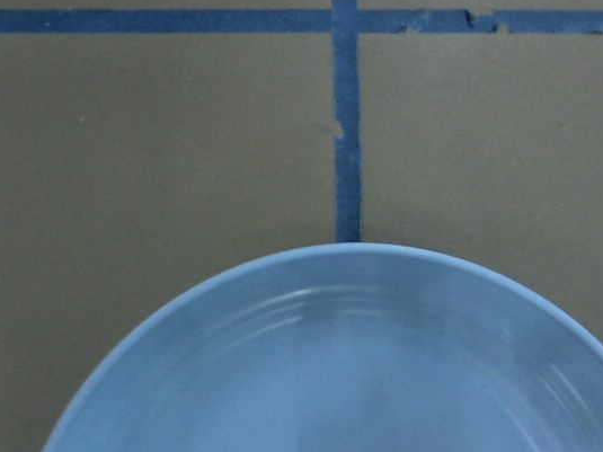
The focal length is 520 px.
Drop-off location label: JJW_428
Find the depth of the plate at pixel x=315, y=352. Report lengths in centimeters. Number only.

17.6

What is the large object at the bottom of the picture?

It is a round, light blue dish, like a plate or shallow bowl.

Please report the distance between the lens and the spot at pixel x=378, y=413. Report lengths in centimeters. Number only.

17.3

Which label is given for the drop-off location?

The drop-off location is labelled JJW_428.

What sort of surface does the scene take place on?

A flat brownish-grey surface

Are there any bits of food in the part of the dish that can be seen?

No, it looks empty

